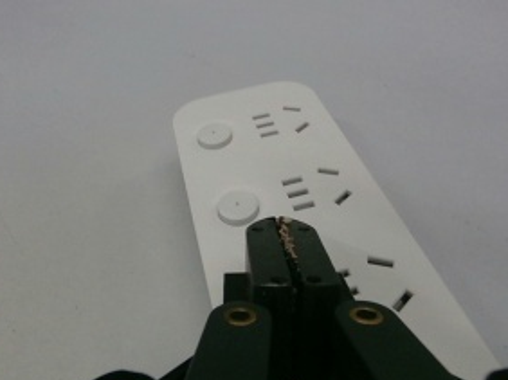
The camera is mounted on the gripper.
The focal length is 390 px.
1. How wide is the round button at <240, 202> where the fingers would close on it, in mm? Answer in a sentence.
The real-world width of the round button at <240, 202> is close to 14 millimeters.
